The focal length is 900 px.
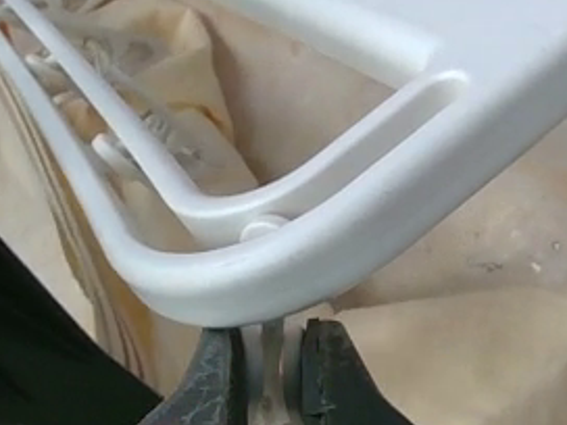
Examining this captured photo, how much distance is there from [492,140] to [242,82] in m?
0.220

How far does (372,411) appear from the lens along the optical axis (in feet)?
0.330

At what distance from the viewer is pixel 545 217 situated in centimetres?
24.6

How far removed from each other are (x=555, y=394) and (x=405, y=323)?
0.143ft

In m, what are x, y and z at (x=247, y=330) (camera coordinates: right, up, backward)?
(-0.005, -0.017, -0.132)

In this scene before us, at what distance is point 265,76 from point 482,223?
0.109 m

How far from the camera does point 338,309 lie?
0.275 metres

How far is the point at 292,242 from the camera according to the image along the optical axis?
0.123m

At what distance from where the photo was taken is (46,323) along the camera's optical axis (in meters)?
0.211

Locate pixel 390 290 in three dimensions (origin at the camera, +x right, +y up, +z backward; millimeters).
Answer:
(33, -23, -271)

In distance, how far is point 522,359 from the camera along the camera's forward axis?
0.218m

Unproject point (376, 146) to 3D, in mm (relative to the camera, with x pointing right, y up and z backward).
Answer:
(13, 9, -129)

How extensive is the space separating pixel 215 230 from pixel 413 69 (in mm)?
38

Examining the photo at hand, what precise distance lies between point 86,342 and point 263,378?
11.0 cm

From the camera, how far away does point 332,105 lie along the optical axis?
30.5 centimetres

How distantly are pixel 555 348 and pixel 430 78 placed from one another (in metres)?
0.109

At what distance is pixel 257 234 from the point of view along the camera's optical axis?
0.129m

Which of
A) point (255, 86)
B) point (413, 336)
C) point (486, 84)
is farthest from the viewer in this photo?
point (255, 86)

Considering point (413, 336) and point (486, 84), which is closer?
point (486, 84)

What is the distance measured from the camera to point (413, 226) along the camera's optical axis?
0.123 m

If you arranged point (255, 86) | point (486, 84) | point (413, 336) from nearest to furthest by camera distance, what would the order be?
point (486, 84) → point (413, 336) → point (255, 86)

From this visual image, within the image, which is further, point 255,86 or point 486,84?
point 255,86
